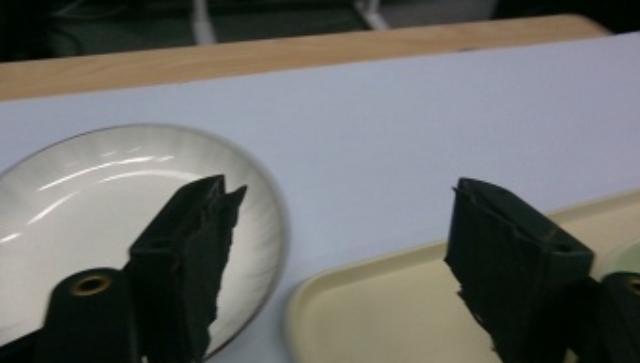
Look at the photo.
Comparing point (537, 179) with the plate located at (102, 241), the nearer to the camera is the plate located at (102, 241).
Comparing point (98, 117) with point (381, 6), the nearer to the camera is point (98, 117).
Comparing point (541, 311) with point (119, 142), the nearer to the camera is point (541, 311).
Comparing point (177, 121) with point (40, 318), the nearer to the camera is point (40, 318).
